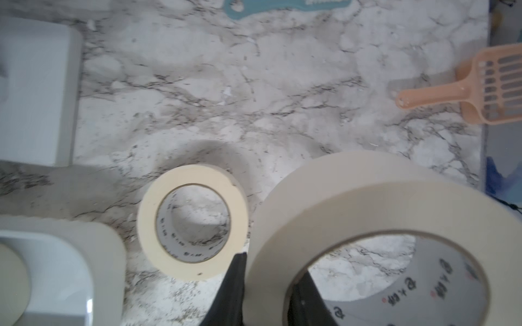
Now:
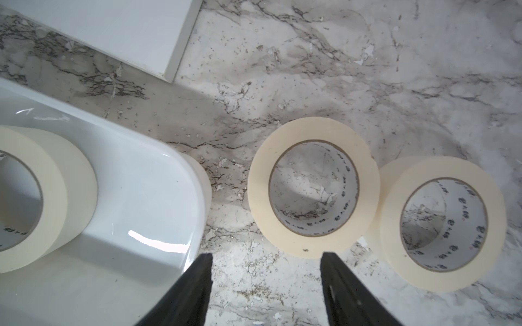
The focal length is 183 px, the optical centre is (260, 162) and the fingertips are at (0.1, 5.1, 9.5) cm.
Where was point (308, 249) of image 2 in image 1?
[201, 273]
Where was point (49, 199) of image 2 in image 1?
out of view
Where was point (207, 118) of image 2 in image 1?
[107, 185]
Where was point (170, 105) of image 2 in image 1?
[73, 184]
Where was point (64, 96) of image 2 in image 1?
out of view
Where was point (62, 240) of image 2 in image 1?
out of view
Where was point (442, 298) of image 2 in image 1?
[343, 273]
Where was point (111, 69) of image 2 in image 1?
[15, 169]
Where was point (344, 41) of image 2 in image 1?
[205, 90]
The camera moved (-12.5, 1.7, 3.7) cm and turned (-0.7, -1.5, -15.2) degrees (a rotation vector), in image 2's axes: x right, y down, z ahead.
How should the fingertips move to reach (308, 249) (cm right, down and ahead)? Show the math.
In image 1: (201, 273)
Lens distortion: small
With the camera's turn undone = (201, 273) rotated by (0.7, 1.5, 15.2) degrees = (180, 251)
Parallax in x = 180 - 308 = -128 px
Pixels from centre = 180 - 260 = -80 px
Depth = (focal length · move right - pixels from centre · move ahead) / parallax = (183 · (-12.5) - (-80) · 3.7) / (-128) = (-2287.5 - (-296)) / (-128) = -1991.5 / (-128) = 15.6 cm
Right of the camera ≈ 4.0 cm
Down from the camera ≈ 6.9 cm
From the fingertips = (right, down, depth) - fingertips = (4.0, 6.9, 15.6) - (0.1, 5.1, 9.5) = (3.9, 1.8, 6.1) cm
Between the fingers? no
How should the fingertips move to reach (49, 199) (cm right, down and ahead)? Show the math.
In image 1: out of view, so can't triangulate
Estimated depth ≈ 14.8 cm
Right of the camera ≈ -17.2 cm
Down from the camera ≈ 2.8 cm
From the fingertips = (right, down, depth) - fingertips = (-17.2, 2.8, 14.8) - (0.1, 5.1, 9.5) = (-17.3, -2.3, 5.3) cm
Between the fingers? no
